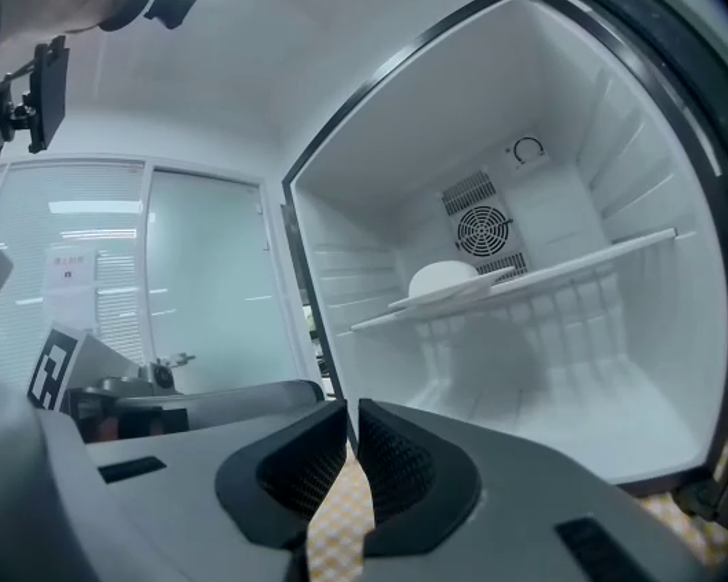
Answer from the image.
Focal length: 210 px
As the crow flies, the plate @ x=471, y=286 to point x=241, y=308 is 1389 mm.
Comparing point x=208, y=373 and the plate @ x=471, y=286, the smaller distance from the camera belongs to the plate @ x=471, y=286.
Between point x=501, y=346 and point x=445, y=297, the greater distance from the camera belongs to point x=501, y=346.
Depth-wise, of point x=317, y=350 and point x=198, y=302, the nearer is point x=198, y=302.
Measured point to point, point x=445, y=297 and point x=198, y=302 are 1355 mm apart.
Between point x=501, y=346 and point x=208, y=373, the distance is 1350 mm.
